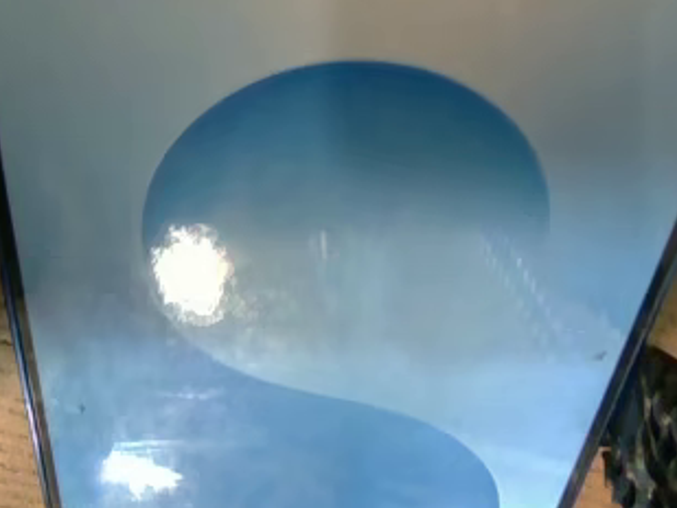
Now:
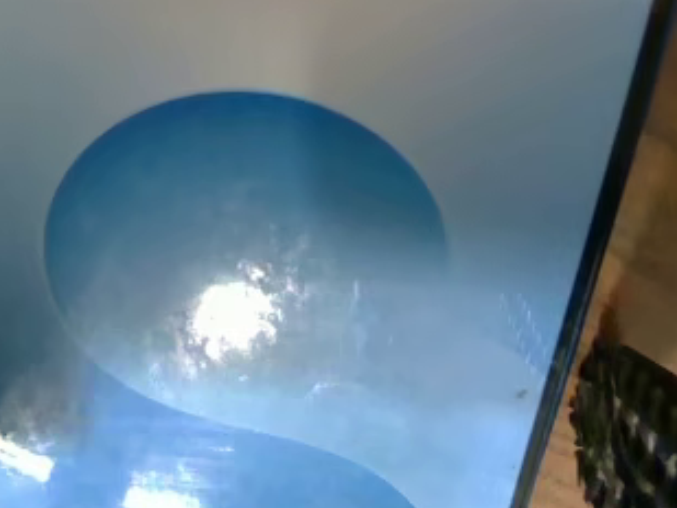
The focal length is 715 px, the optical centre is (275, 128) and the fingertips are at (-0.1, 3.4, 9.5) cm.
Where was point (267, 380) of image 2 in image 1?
[351, 348]
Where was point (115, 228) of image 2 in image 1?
[216, 199]
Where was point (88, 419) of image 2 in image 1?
[170, 390]
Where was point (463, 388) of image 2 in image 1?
[542, 353]
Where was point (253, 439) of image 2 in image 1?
[329, 404]
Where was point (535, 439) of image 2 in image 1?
[609, 396]
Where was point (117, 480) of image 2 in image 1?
[194, 449]
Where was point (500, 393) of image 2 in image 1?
[579, 355]
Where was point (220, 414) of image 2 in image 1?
[301, 383]
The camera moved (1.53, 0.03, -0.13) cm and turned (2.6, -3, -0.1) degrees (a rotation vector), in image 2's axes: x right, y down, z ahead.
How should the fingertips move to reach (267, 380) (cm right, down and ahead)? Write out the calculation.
Same point in image 1: (351, 348)
Lens distortion: small
Corrected for the turn = (351, 348) rotated by (-2.6, 3, 0.1) degrees = (390, 386)
Shift in x = 390 - 267 = 123 px
Pixels from centre = 390 - 275 = 115 px
Depth = (focal length * move right - pixels from centre * move ahead) / shift = (715 * 1.53 - 115 * (-0.13)) / 123 = (1093.95 - (-14.95)) / 123 = 1108.9 / 123 = 9.0 cm
Right of the camera = (x - centre x) * depth / focal length = (267 - 275) * 9.0 / 715 = -0.1 cm
Down from the camera = (y - centre y) * depth / focal length = (380 - 128) * 9.0 / 715 = 3.2 cm
From the fingertips = (right, down, depth) - fingertips = (-0.1, 3.2, 9.0) - (-0.1, 3.4, 9.5) = (0.0, -0.2, -0.5) cm
Would closing now pinch that exact spot? yes
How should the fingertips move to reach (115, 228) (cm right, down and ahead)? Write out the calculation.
Same point in image 1: (216, 199)
Lens distortion: small
Corrected for the turn = (216, 199) rotated by (-2.6, 3, 0.1) degrees = (253, 232)
Shift in x = 253 - 115 = 138 px
Pixels from centre = 253 - 275 = -22 px
Depth = (focal length * move right - pixels from centre * move ahead) / shift = (715 * 1.53 - (-22) * (-0.13)) / 138 = (1093.95 - 2.86) / 138 = 1091.09 / 138 = 7.9 cm
Right of the camera = (x - centre x) * depth / focal length = (115 - 275) * 7.9 / 715 = -1.8 cm
Down from the camera = (y - centre y) * depth / focal length = (228 - 128) * 7.9 / 715 = 1.1 cm
From the fingertips = (right, down, depth) - fingertips = (-1.8, 1.1, 7.9) - (-0.1, 3.4, 9.5) = (-1.7, -2.3, -1.6) cm
Would closing now pinch that exact spot? no
